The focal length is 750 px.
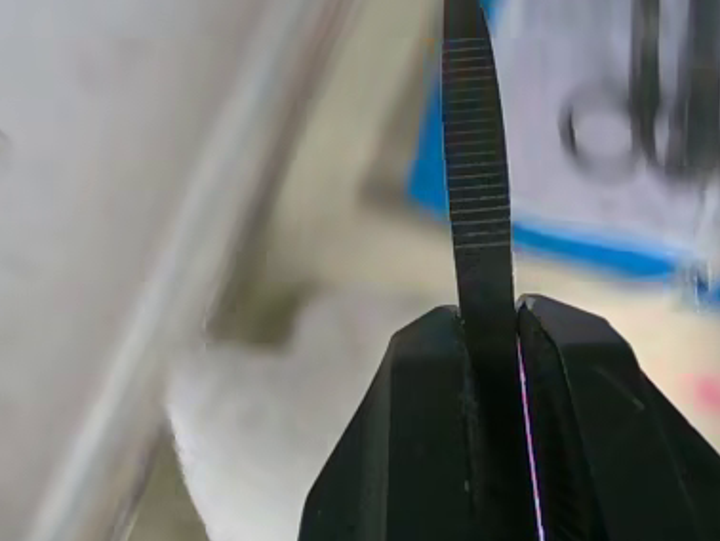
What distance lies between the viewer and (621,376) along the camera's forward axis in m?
0.073

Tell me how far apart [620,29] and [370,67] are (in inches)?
2.94

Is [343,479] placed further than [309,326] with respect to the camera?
No

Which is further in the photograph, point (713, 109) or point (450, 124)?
point (713, 109)

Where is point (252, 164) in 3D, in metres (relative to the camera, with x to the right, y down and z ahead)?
(-0.030, -0.030, 0.215)

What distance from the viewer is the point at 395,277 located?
0.197 metres

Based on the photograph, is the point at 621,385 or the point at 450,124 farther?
the point at 450,124

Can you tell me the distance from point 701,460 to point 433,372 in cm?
2.6

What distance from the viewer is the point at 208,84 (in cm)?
22.6

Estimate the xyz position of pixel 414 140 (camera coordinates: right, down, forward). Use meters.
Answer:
(0.016, -0.037, 0.211)

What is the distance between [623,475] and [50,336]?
0.178m

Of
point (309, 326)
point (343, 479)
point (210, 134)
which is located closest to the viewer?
point (343, 479)

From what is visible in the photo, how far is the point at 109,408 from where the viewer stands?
19.0cm

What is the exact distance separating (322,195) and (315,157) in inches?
0.49

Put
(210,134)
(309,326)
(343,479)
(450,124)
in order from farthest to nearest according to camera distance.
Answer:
(210,134) > (309,326) > (450,124) > (343,479)

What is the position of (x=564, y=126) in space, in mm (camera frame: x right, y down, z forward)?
(58, -40, 205)

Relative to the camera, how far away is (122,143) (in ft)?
0.739

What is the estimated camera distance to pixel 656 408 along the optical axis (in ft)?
0.228

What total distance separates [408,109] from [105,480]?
4.97 inches

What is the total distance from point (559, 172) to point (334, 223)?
0.063m

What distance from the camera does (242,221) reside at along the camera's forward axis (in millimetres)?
209

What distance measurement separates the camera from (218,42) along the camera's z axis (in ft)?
0.763

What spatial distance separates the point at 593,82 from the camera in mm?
208
